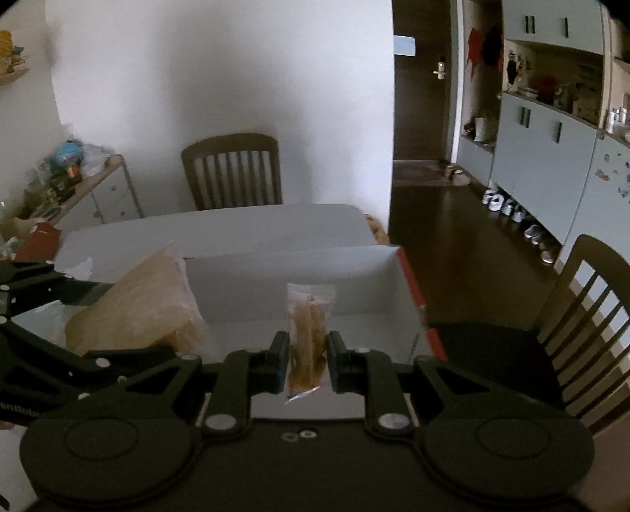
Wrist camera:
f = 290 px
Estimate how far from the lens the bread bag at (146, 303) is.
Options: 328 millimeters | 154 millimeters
154 millimeters
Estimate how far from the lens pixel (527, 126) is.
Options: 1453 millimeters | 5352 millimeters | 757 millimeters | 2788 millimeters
1453 millimeters
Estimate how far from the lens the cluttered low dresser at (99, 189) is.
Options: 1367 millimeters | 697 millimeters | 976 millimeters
976 millimeters
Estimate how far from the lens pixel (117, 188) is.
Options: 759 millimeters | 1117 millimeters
1117 millimeters
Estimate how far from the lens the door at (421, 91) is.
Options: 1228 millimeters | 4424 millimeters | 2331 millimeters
2331 millimeters
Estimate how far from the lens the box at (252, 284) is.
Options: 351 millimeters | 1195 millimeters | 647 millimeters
351 millimeters
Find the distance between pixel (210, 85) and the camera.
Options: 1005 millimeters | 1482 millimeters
1005 millimeters
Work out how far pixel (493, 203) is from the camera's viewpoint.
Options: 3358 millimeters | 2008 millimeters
2008 millimeters
